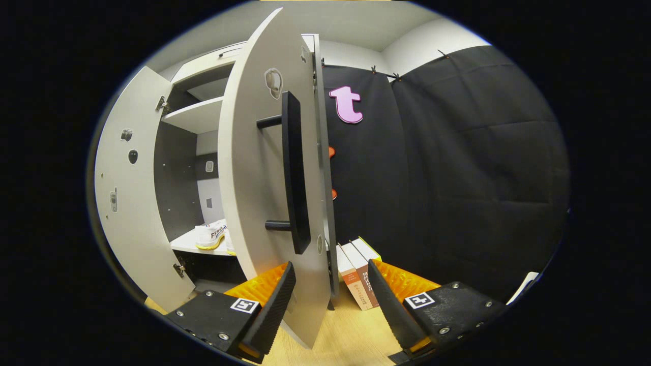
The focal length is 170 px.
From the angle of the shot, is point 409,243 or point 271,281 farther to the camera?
point 409,243

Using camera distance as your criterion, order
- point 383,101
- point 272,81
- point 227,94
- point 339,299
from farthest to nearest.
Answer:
1. point 383,101
2. point 339,299
3. point 272,81
4. point 227,94

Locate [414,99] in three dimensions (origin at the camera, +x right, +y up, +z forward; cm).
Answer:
(57.4, 65.2, 79.3)

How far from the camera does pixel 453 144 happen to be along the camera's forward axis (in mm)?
638

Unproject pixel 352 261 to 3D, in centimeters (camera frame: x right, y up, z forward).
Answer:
(6.9, -22.7, 39.3)

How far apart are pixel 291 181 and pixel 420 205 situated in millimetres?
955

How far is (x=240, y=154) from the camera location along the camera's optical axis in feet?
0.358

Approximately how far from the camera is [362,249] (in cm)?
44.2

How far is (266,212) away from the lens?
5.54 inches

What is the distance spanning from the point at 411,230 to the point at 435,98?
3.131 ft

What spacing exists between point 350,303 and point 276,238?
52.7 centimetres

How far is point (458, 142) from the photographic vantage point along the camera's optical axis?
23.94 inches

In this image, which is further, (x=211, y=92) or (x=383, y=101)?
(x=383, y=101)

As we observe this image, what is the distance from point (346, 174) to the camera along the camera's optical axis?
0.800 meters

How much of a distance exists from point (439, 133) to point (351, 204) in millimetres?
688

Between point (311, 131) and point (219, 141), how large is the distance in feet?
0.681

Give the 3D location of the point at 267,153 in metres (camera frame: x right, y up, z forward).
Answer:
(-0.059, 0.038, 0.148)

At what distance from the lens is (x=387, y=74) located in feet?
2.854

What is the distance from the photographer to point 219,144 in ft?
0.326

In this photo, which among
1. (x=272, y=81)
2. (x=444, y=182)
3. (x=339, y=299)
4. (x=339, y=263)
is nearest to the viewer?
(x=272, y=81)

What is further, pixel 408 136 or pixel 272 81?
pixel 408 136

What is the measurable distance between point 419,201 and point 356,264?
705 mm

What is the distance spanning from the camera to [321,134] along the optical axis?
313 mm
